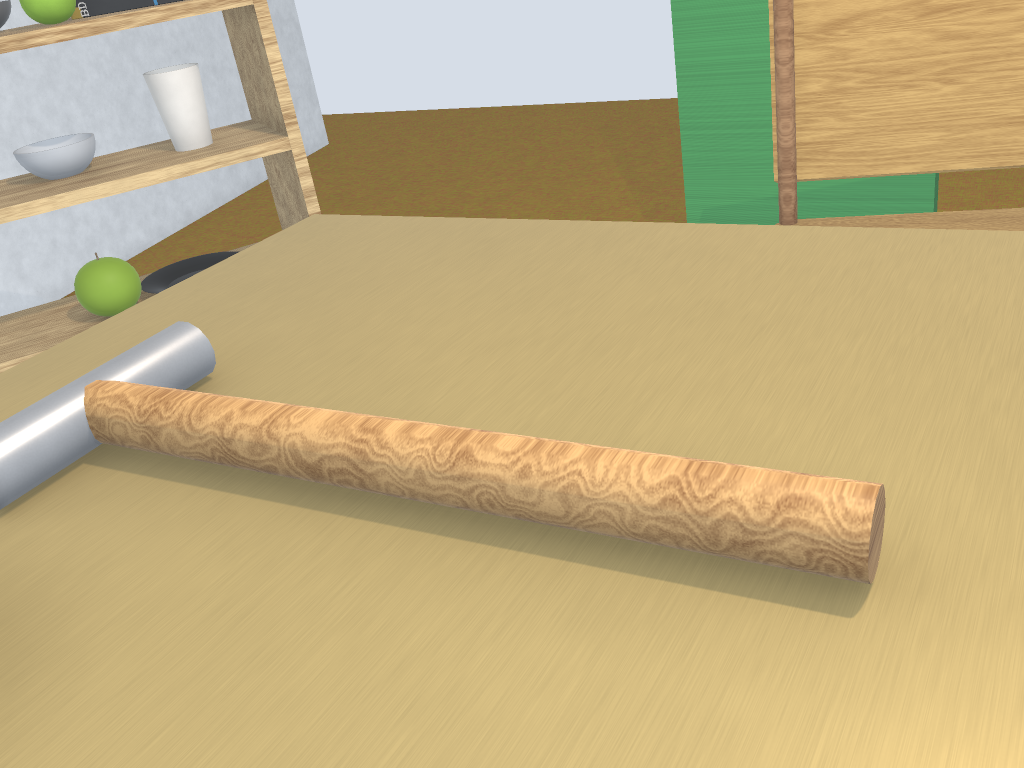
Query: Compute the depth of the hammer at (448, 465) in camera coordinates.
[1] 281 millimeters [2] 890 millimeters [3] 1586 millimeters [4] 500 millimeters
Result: [1]
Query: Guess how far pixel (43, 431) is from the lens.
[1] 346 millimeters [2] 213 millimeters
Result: [1]
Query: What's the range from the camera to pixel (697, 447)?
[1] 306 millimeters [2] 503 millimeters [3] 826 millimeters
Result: [1]
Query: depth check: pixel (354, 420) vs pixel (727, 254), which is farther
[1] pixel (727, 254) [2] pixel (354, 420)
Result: [1]
